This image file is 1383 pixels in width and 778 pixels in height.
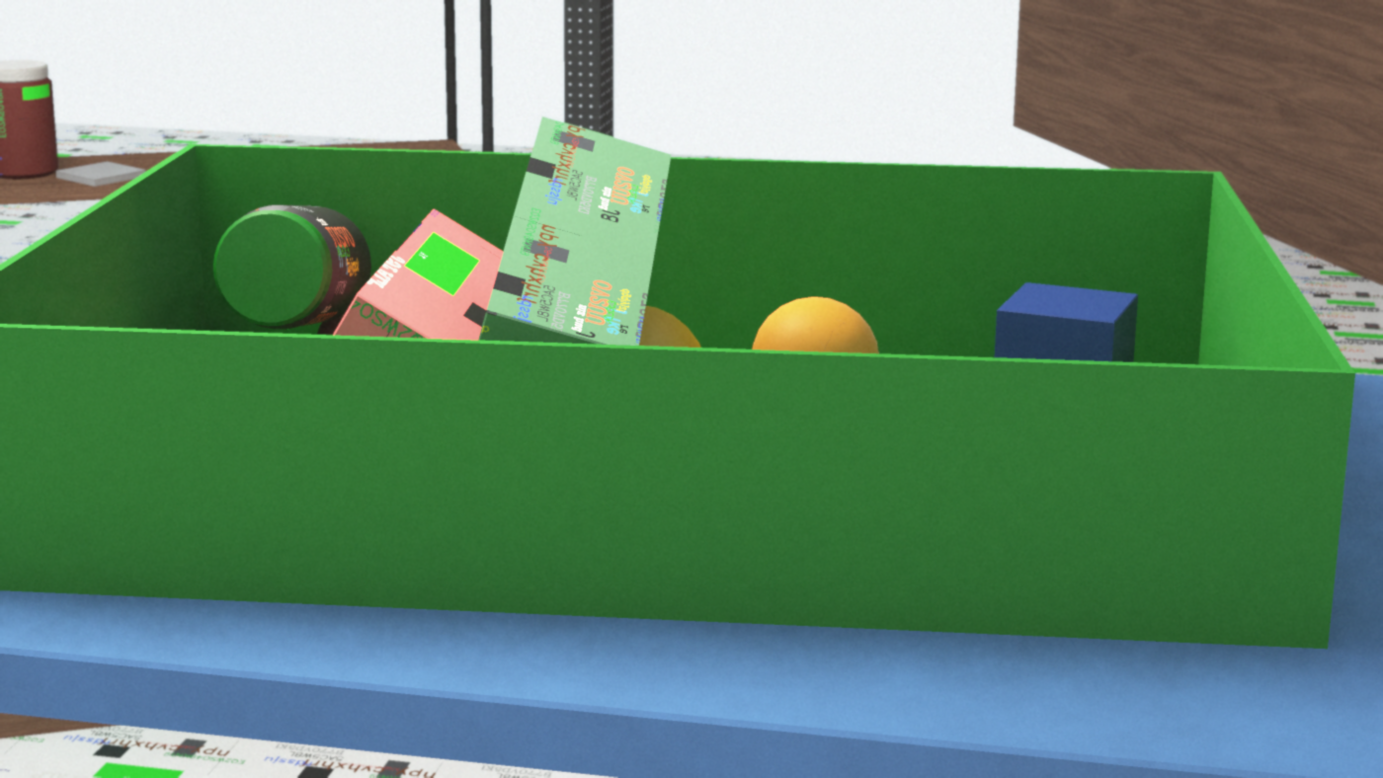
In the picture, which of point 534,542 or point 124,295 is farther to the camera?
point 124,295

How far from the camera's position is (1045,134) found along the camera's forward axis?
6103 millimetres

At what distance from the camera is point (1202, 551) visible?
0.933m

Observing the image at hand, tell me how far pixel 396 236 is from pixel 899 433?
494 mm

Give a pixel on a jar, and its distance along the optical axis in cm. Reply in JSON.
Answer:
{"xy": [291, 266], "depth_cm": 120.5}

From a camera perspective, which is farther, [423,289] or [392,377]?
[423,289]

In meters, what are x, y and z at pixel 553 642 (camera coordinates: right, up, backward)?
(-0.057, -0.105, -0.940)

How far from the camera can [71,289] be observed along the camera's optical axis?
1.135m

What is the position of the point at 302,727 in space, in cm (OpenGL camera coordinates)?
(-15.6, -13.6, -90.9)

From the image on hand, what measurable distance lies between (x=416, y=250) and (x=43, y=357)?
0.279 m

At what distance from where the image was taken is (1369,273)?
4674 mm

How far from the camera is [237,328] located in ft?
4.466

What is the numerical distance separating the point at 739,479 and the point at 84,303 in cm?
40.1

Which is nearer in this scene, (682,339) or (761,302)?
(682,339)

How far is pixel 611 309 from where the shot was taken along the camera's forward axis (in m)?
1.017

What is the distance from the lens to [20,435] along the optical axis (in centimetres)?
96.5

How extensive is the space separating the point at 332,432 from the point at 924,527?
251mm

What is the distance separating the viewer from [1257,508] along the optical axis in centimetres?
92.6
